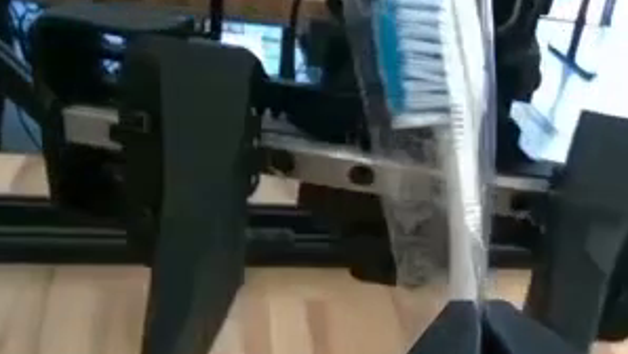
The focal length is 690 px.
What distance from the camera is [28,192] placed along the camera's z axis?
0.622 metres

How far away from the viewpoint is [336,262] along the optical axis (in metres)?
0.573

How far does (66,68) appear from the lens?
0.181 meters

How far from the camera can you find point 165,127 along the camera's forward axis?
0.154 m

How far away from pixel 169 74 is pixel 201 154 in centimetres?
2.2

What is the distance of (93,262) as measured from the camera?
0.548 meters

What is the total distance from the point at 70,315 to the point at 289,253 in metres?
0.165

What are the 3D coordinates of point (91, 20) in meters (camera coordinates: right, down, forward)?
(-0.053, -0.038, 0.182)

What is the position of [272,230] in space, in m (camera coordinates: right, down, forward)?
(-0.032, 0.045, 0.578)

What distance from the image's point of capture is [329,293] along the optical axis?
0.538m

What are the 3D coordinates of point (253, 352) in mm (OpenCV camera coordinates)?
(-39, 120, 474)

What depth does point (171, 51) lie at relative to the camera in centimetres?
16.1

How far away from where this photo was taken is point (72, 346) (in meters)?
0.466

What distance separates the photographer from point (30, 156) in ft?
2.240
